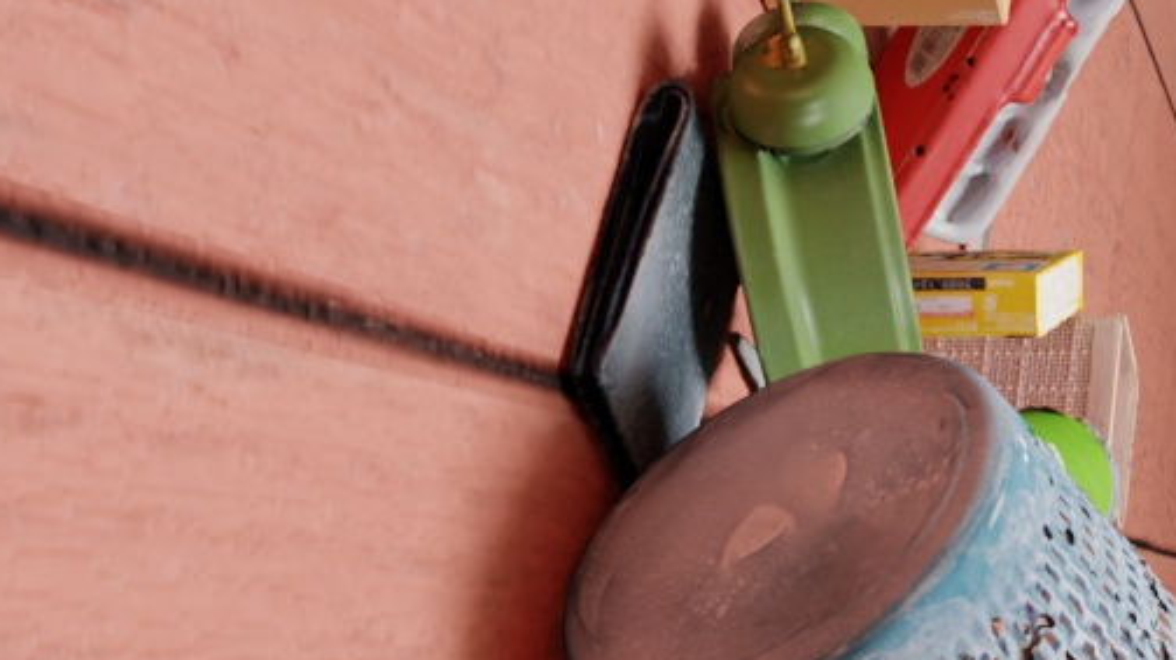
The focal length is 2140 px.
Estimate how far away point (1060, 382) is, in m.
1.053
